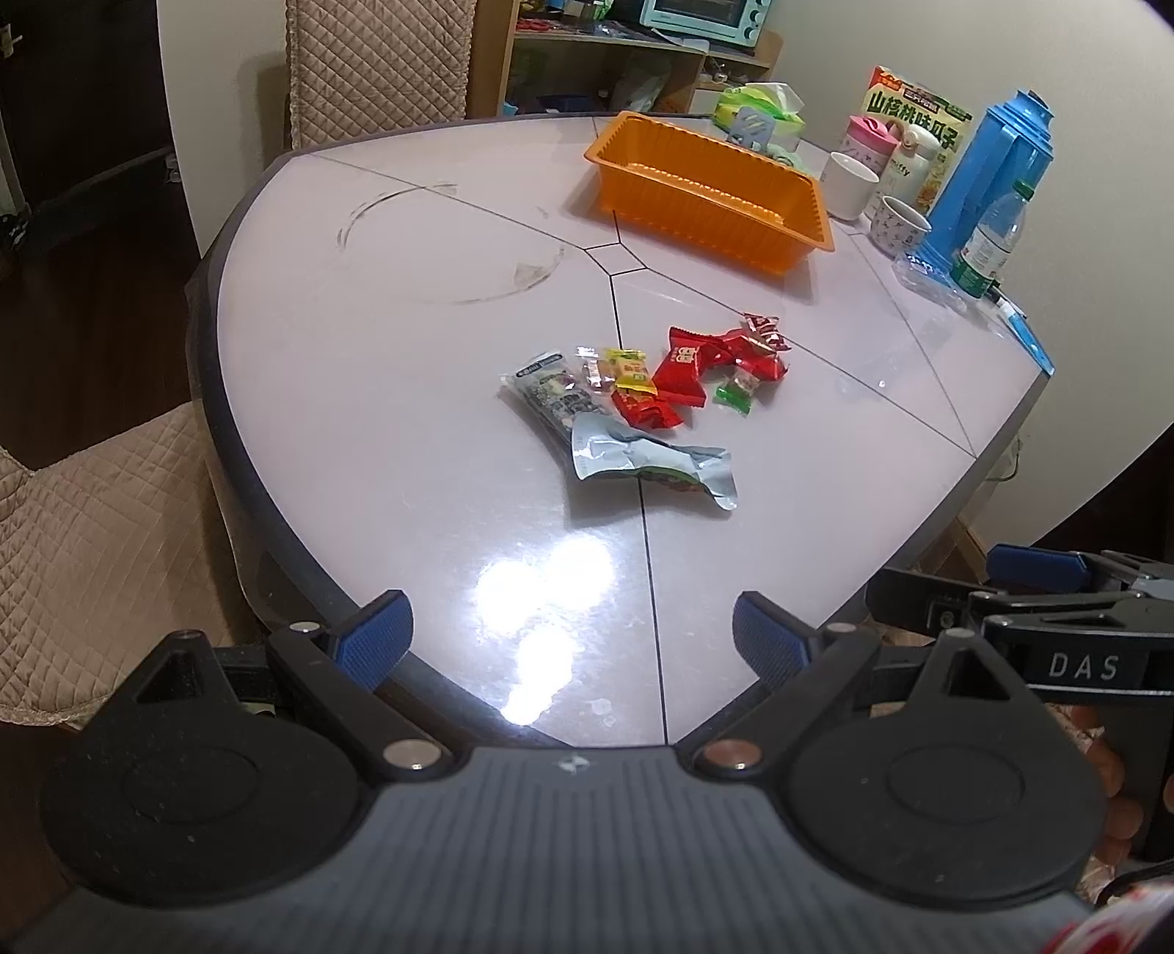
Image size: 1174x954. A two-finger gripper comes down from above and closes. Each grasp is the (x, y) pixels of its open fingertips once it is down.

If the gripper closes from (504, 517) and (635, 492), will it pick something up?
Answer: No

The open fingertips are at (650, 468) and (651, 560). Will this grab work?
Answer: No

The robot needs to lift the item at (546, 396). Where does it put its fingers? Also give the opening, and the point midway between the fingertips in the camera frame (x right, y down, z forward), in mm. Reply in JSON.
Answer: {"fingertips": [[588, 514], [621, 415]], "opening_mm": 86, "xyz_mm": [20, -2, 362]}

